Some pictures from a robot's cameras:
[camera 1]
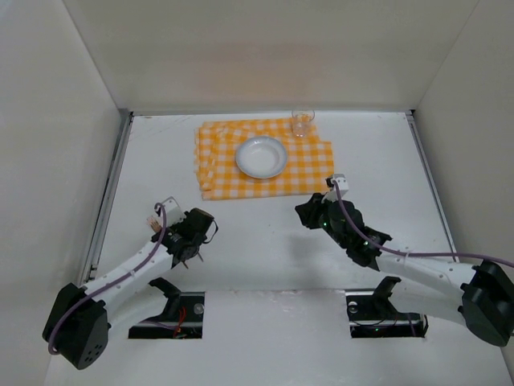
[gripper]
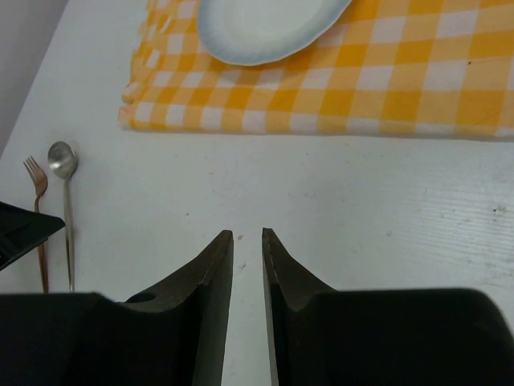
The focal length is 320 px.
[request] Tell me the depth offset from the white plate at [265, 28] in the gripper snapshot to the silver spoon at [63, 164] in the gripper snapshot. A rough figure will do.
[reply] 11 centimetres
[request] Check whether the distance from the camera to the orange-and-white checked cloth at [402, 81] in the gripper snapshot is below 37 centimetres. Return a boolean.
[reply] true
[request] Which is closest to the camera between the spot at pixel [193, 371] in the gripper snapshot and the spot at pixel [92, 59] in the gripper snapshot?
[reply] the spot at pixel [193, 371] in the gripper snapshot
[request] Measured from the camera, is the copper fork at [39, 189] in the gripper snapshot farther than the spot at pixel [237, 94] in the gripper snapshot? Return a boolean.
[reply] true
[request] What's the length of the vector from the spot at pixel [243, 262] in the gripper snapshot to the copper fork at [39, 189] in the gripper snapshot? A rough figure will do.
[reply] 37 centimetres
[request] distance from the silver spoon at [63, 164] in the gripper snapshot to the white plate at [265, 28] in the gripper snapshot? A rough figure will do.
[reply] 33 centimetres
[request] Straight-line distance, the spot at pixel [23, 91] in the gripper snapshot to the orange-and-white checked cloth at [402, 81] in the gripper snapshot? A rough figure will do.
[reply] 67 centimetres
